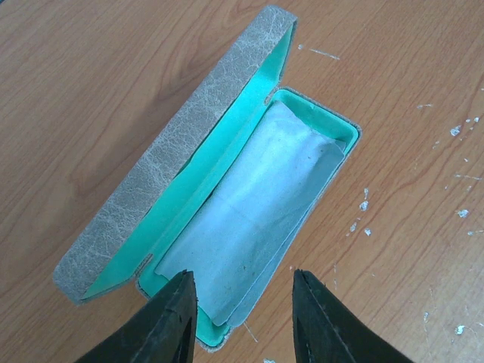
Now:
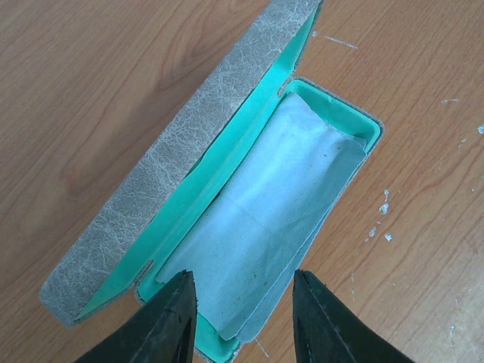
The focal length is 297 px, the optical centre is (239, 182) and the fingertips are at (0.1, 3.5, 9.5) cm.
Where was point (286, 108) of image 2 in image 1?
[272, 115]
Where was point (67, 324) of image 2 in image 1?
[76, 301]
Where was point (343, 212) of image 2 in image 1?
[326, 209]
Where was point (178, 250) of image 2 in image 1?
[175, 245]
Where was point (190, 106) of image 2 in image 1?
[180, 115]
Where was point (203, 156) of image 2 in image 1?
[192, 158]
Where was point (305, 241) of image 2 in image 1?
[289, 235]
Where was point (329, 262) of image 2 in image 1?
[313, 255]
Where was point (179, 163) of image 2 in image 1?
[171, 164]
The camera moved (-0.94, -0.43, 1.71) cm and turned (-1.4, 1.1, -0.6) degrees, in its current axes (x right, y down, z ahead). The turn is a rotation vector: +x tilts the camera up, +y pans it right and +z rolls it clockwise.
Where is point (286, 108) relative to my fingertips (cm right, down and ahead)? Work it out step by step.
Match in image 1: (272, 115)
Lens distortion: small
Without the rotation = (272, 115) rotated by (1.4, -1.1, 0.6) degrees = (267, 108)
Parallax in x = 267 - 286 = -19 px
Pixels from centre = 267 - 239 = 28 px
Depth = (focal length * move right - pixels from centre * move ahead) / parallax = (297 * (-0.94) - 28 * 1.71) / (-19) = (-279.18 - 47.88) / (-19) = -327.06 / (-19) = 17.2 cm
Right of the camera = (x - centre x) * depth / focal length = (286 - 239) * 17.2 / 297 = 2.7 cm
Down from the camera = (y - centre y) * depth / focal length = (108 - 182) * 17.2 / 297 = -4.3 cm
From the fingertips = (right, down, depth) - fingertips = (2.7, -4.3, 17.2) - (0.1, 3.5, 9.5) = (2.6, -7.8, 7.7) cm
Between the fingers? no
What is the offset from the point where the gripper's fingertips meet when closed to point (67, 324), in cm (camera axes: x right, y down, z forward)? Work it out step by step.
Match in image 1: (76, 301)
Lens distortion: small
Without the rotation = (76, 301) rotated by (1.4, -1.1, 0.6) degrees = (69, 292)
Parallax in y = 292 - 324 = -32 px
Pixels from centre = 292 - 182 = 110 px
Depth = (focal length * move down - pixels from centre * move ahead) / parallax = (297 * (-0.43) - 110 * 1.71) / (-32) = (-127.71 - 188.1) / (-32) = -315.81 / (-32) = 9.9 cm
Right of the camera = (x - centre x) * depth / focal length = (67 - 239) * 9.9 / 297 = -5.7 cm
Down from the camera = (y - centre y) * depth / focal length = (324 - 182) * 9.9 / 297 = 4.7 cm
From the fingertips = (right, down, depth) - fingertips = (-5.7, 4.7, 9.9) - (0.1, 3.5, 9.5) = (-5.8, 1.2, 0.4) cm
Between the fingers? no
